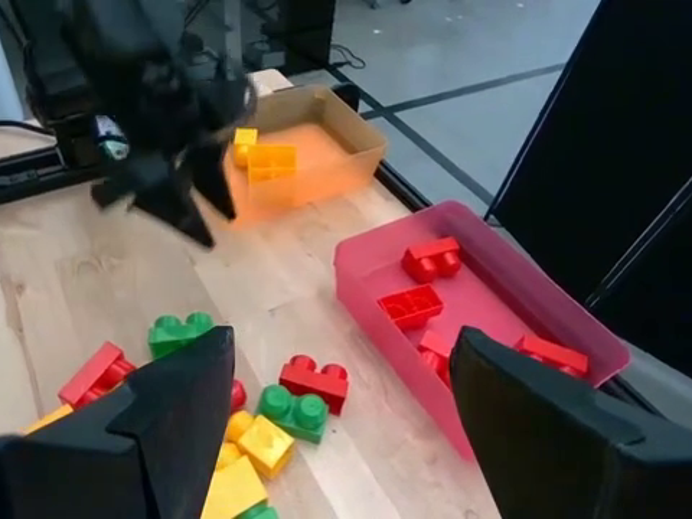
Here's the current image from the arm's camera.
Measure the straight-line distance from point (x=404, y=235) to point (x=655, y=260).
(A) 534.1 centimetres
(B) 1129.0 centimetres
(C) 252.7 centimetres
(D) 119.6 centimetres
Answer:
(D)
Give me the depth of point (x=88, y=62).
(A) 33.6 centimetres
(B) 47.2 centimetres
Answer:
(A)
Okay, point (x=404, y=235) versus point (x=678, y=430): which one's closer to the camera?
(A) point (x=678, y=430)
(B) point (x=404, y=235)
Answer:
(A)
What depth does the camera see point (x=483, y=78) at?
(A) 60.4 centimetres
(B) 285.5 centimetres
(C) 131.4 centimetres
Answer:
(B)
